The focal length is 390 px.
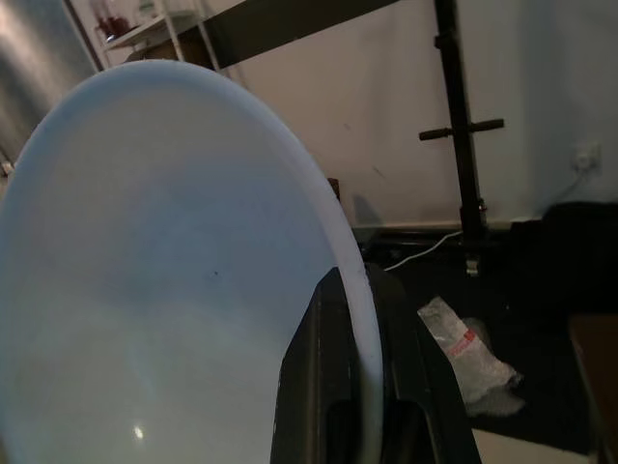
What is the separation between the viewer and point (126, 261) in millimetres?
148

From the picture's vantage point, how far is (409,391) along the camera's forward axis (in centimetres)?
6.5

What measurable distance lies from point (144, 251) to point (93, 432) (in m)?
0.068

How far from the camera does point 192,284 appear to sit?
5.49 inches

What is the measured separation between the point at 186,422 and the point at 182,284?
0.156ft

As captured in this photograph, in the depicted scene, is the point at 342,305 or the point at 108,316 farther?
the point at 108,316

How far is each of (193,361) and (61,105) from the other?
0.302 ft

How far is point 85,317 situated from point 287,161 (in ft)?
0.395

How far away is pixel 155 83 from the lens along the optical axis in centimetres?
9.9

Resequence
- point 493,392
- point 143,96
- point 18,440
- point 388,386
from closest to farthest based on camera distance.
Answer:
1. point 388,386
2. point 143,96
3. point 18,440
4. point 493,392

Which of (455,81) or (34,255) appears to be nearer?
(34,255)

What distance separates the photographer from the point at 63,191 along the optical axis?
0.138 metres

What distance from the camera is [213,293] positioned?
13.5cm

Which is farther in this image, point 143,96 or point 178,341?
point 178,341

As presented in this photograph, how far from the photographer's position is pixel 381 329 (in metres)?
0.075

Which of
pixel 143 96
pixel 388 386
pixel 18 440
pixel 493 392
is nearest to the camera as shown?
pixel 388 386

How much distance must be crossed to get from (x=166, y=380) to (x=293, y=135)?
0.362 feet

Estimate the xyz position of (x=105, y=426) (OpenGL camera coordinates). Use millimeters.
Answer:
(-73, -73, -144)

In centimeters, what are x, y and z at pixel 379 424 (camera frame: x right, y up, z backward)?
(1.2, -3.4, -6.8)

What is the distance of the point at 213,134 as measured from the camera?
105 mm

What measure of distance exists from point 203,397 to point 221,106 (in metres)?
0.099

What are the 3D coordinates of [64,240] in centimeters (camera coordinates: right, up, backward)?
(-9.0, -0.5, -14.6)

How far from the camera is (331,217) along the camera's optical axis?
74 millimetres
